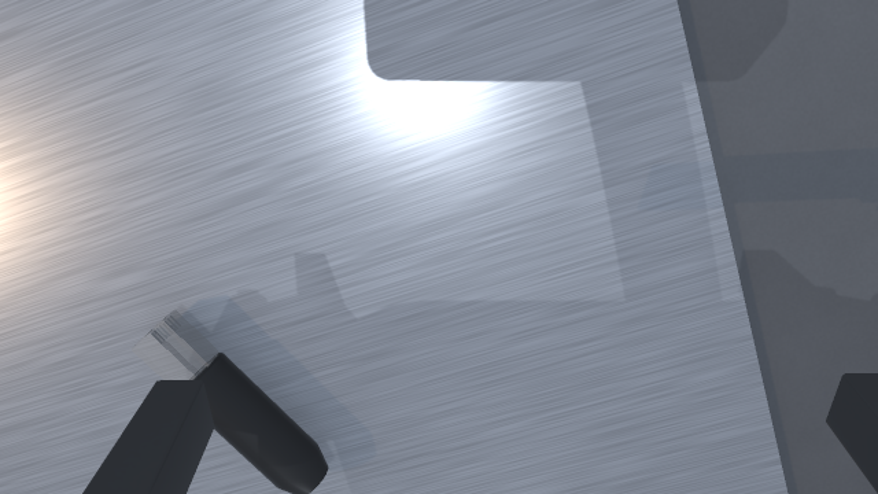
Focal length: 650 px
To point right at the plug, the image-frame shift for the gripper is down.
To line up on the surface at (498, 18), the camera view shows the gripper should go up.
To be level with the plug, the gripper must still advance 0.046 m.
The surface at (22, 181) sits 0.152 m from the camera.
Seen from the wrist camera, the surface at (11, 65) is offset from the fingertips by 0.107 m left.
